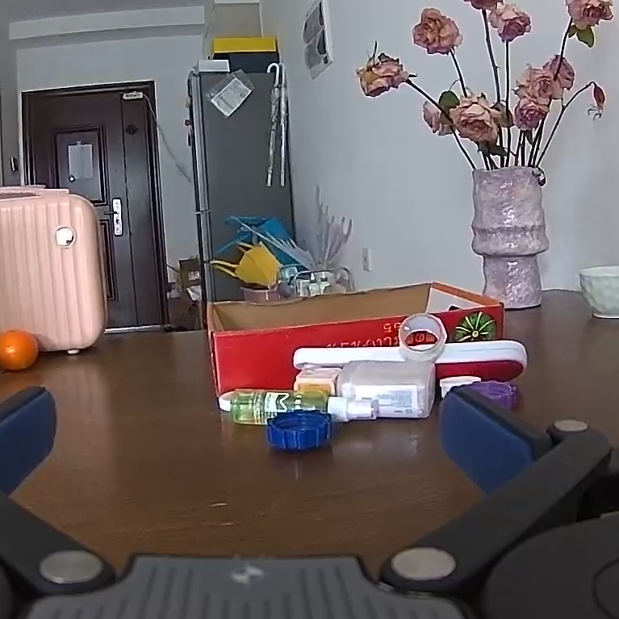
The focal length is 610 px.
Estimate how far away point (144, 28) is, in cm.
476.1
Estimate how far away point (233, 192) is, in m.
3.493
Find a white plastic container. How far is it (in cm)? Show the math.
Position in the image: (398, 387)
Opposite edges: (336, 389), (435, 389)
Span in pixels = 435 - 336 = 99 px
Real span ≈ 8.7 cm
Distance from the camera = focal length × real span / span in pixels = 610 × 8.7 / 99 = 53.6 cm
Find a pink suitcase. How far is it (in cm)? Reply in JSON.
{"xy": [31, 241], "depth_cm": 83.2}
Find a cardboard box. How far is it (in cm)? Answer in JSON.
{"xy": [254, 340], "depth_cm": 60.9}
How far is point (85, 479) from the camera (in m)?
0.420
